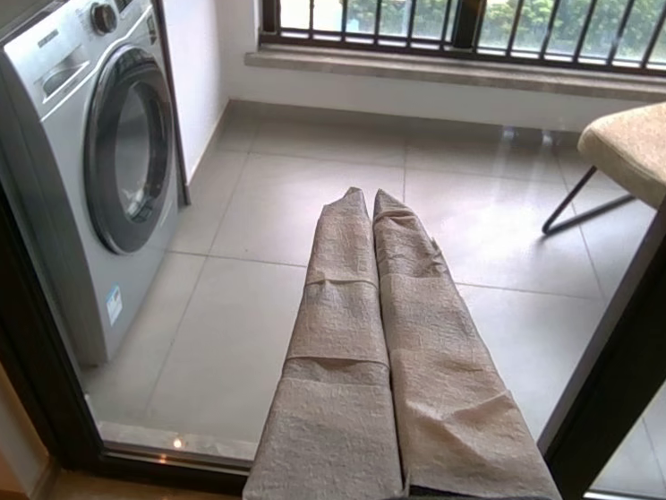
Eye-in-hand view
1. How distant is pixel (488,182) from pixel (140,141)?
A. 5.6 feet
B. 2.5 feet
C. 8.3 feet
D. 3.7 feet
D.
2. How distant is pixel (28,180) from pixel (22,383)?
A. 1.2 feet
B. 0.7 feet
A.
3. How distant is pixel (186,174) from pixel (549,120)?
A. 4.2 feet
B. 6.2 feet
A.
4. Which one's nearer, pixel (140,141) or pixel (28,180)?
A. pixel (28,180)
B. pixel (140,141)
A.
5. Pixel (22,383) is less than 2.1 feet from camera, true?
A. No
B. Yes
A.
6. Check whether the distance from the camera to pixel (29,396) is below 2.3 feet.
A. No
B. Yes
A.
7. Taking 10 feet as the threshold, is pixel (549,120) beyond it from the camera?
A. No
B. Yes
A.
8. Say the depth of pixel (488,182).
A. 6.4 feet
B. 4.0 feet
A.
